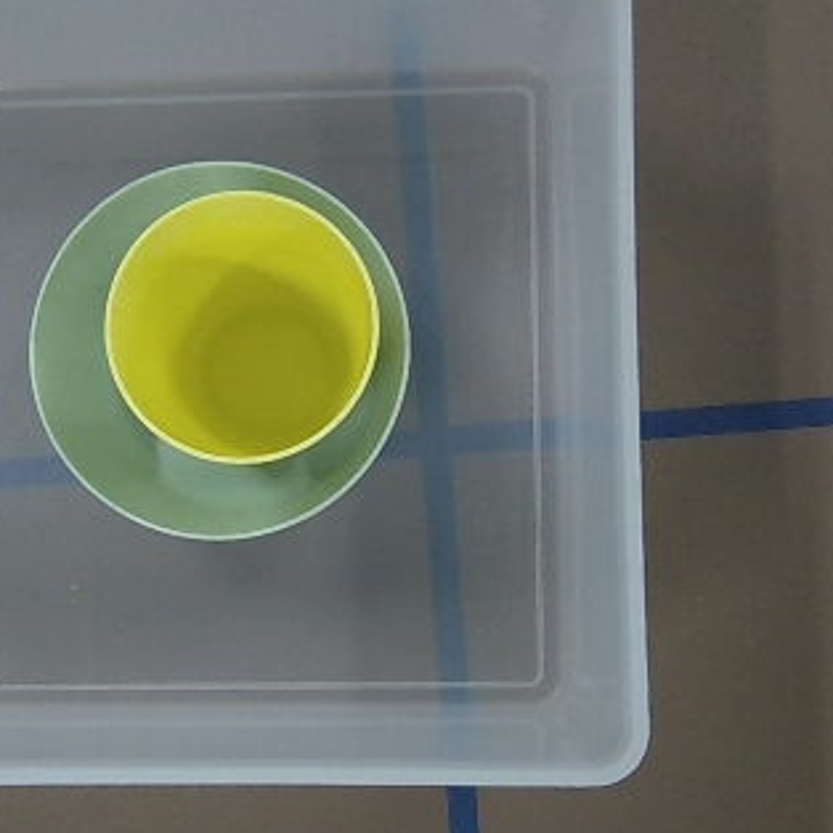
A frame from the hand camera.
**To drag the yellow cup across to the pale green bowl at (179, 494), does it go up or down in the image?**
down

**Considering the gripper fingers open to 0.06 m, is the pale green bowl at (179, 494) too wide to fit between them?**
yes

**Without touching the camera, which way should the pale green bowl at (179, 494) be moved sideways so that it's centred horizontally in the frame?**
right

